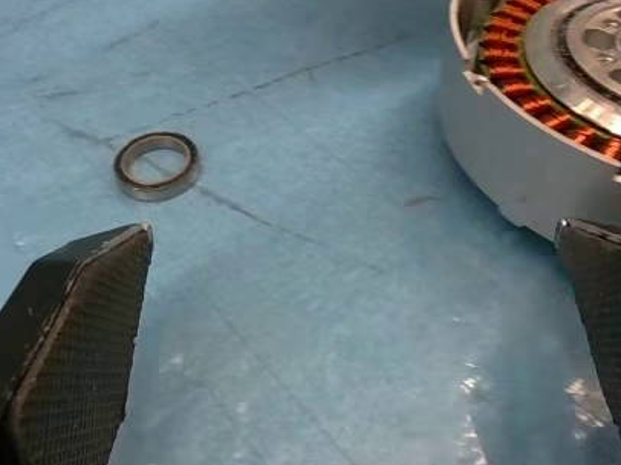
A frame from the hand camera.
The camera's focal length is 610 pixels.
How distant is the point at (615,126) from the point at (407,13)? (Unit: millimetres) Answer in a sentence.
Going straight from the point at (407,13) to the point at (615,126) covers 94 mm.

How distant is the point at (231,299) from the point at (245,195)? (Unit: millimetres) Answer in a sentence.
Going straight from the point at (245,195) to the point at (231,299) covers 29 mm.

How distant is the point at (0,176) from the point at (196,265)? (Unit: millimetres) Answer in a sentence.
Going straight from the point at (196,265) to the point at (0,176) covers 59 mm.

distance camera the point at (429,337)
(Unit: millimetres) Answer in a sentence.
In this image, the depth of the point at (429,337) is roughly 118 mm.

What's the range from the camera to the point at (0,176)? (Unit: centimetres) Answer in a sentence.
Measured from the camera, the point at (0,176) is 14.7 cm away.

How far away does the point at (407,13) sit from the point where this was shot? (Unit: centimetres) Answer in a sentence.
From where the picture was taken, the point at (407,13) is about 18.9 cm away.

